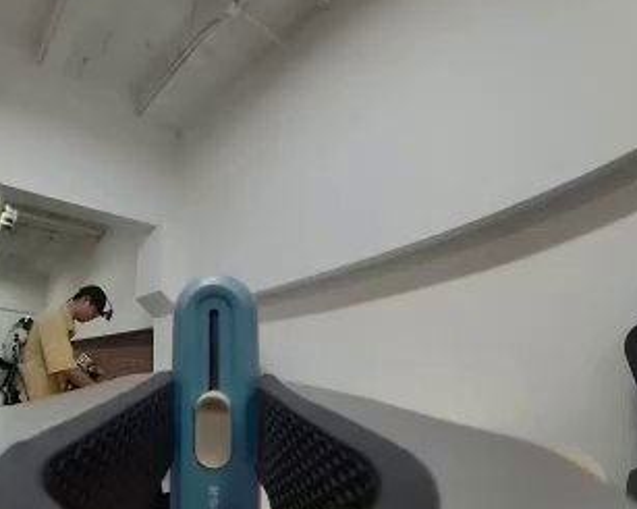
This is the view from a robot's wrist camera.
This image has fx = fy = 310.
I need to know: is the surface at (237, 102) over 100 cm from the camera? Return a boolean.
True
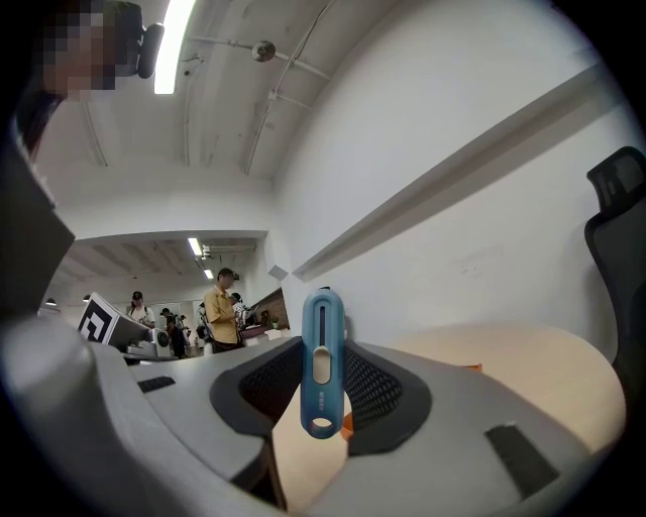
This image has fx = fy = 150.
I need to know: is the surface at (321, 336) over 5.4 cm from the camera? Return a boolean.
True
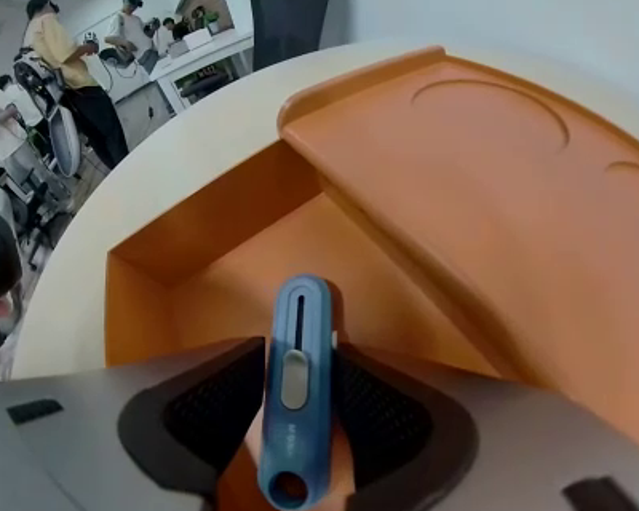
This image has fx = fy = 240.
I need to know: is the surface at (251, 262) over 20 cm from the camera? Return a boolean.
False
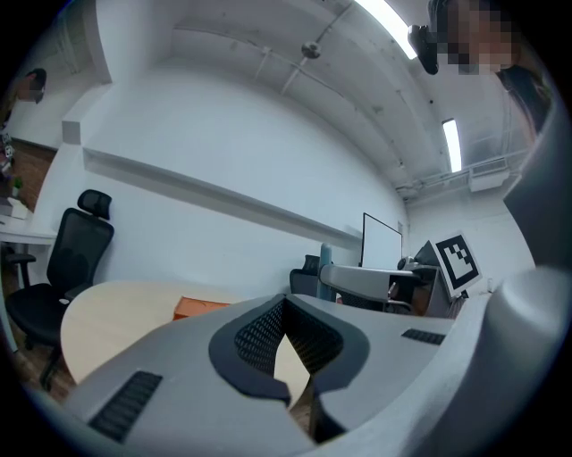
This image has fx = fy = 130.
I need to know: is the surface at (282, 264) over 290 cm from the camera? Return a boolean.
False
